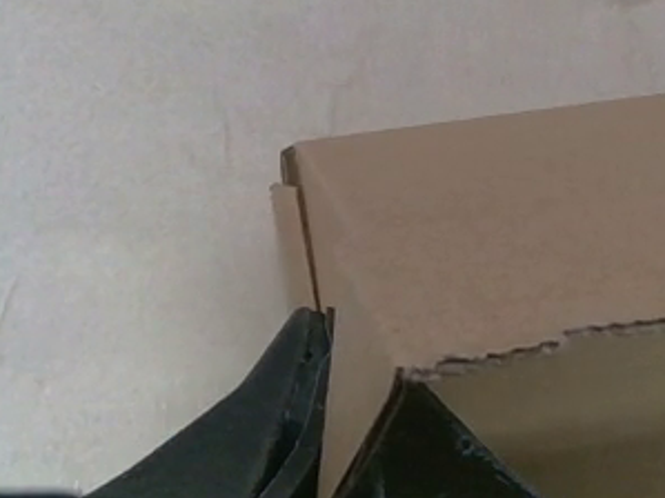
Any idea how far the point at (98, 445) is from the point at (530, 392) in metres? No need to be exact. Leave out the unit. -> 0.11
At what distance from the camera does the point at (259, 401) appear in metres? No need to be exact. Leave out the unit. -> 0.10
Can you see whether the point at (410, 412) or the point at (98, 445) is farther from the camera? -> point at (98, 445)
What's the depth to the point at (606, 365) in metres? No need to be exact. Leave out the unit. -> 0.25
